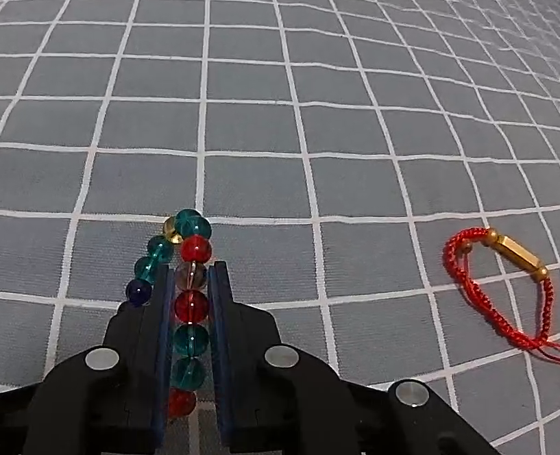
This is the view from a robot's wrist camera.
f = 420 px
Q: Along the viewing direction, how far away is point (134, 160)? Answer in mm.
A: Roughly 177 mm from the viewpoint.
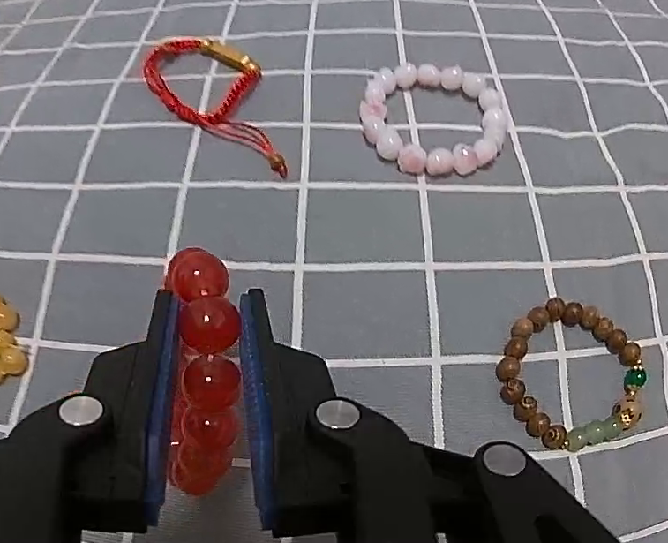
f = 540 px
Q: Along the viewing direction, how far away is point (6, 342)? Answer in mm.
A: Roughly 179 mm from the viewpoint.
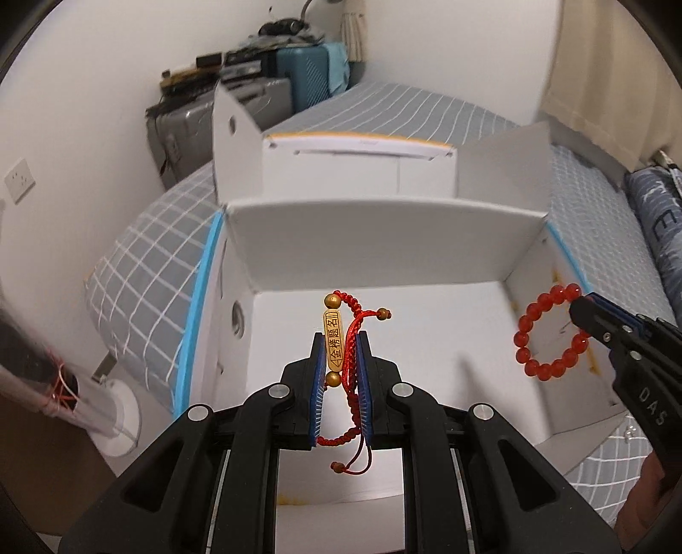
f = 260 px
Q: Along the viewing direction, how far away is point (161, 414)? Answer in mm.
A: Roughly 626 mm from the viewpoint.
